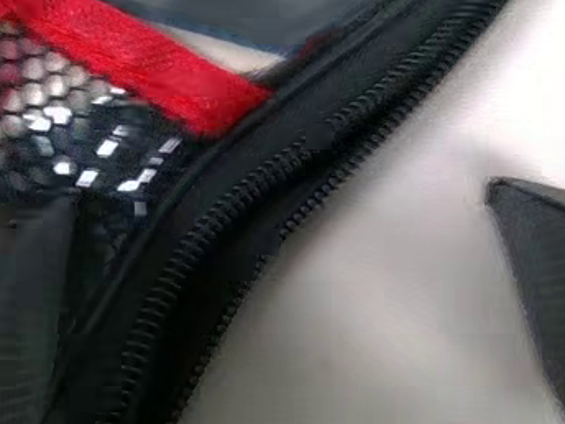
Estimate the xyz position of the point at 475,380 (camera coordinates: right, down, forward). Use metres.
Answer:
(0.030, 0.027, 0.109)

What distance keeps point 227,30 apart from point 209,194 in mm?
32

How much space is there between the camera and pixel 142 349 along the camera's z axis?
0.093m

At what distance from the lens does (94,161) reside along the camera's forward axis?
100mm

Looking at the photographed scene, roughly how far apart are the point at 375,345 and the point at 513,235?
1.14 inches

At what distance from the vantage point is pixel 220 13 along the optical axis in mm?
113

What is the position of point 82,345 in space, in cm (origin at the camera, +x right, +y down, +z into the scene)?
(-2.9, 1.9, 9.3)

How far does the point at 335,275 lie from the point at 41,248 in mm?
51

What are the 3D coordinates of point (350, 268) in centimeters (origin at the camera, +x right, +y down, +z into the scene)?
(1.1, 0.9, 11.4)

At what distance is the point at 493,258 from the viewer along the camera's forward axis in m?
0.114

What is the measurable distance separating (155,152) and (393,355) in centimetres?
5.1

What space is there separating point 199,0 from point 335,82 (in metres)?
0.030

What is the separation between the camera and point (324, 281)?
0.113m

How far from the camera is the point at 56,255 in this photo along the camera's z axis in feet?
0.292

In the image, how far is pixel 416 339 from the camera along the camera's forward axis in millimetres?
111

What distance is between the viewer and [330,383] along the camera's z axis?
0.109 meters

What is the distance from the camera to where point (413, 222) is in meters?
0.116

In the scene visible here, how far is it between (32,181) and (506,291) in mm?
79
